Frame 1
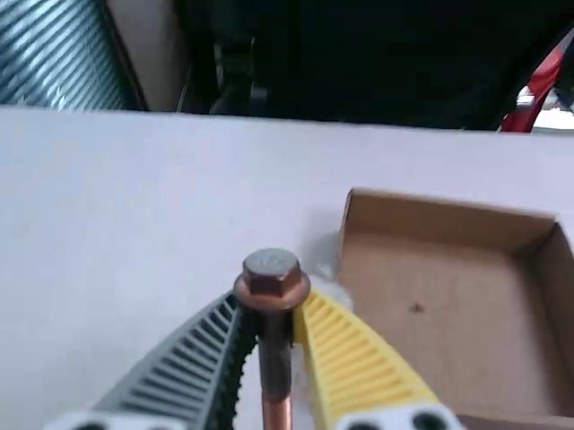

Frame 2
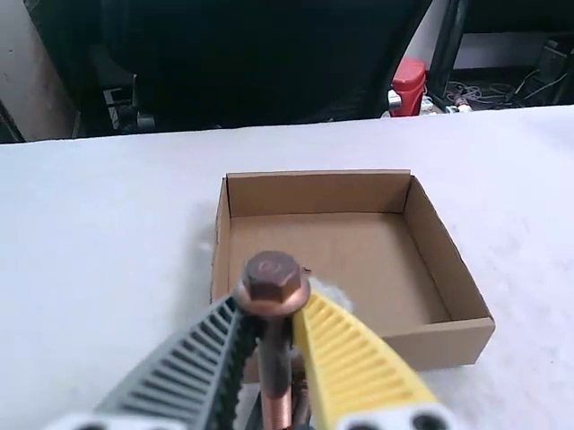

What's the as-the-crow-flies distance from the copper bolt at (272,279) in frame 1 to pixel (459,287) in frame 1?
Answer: 9.6 inches
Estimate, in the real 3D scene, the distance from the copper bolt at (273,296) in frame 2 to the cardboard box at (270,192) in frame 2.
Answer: 9.2 inches
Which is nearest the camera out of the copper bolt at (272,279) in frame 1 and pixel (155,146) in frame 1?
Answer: the copper bolt at (272,279) in frame 1
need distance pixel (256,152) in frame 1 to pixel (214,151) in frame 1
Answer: 1.7 inches
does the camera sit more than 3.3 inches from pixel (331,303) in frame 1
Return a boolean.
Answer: true
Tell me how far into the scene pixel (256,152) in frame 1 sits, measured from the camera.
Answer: 16.9 inches
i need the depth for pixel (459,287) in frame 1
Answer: 12.2 inches
